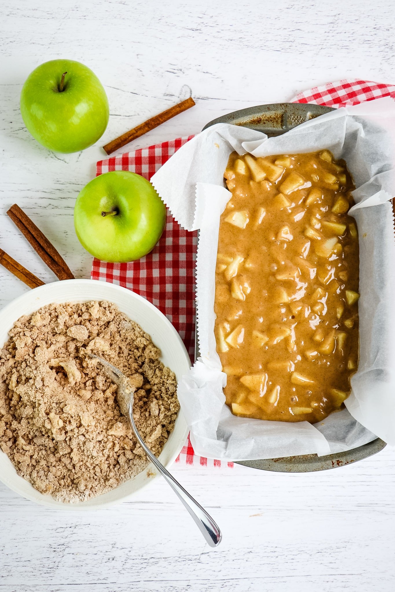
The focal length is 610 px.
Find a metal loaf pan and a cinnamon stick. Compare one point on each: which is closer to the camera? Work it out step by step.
Metal loaf pan: at (278, 127), depth ≈ 46.2 cm
Cinnamon stick: at (148, 126), depth ≈ 52.2 cm
Compare the depths: 46.2 < 52.2
Closer: metal loaf pan
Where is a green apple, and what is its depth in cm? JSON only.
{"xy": [64, 106], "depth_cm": 46.5}
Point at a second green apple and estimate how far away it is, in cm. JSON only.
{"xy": [119, 216], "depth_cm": 46.3}
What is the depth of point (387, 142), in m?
0.451
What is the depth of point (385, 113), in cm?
44.8
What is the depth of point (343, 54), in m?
0.532
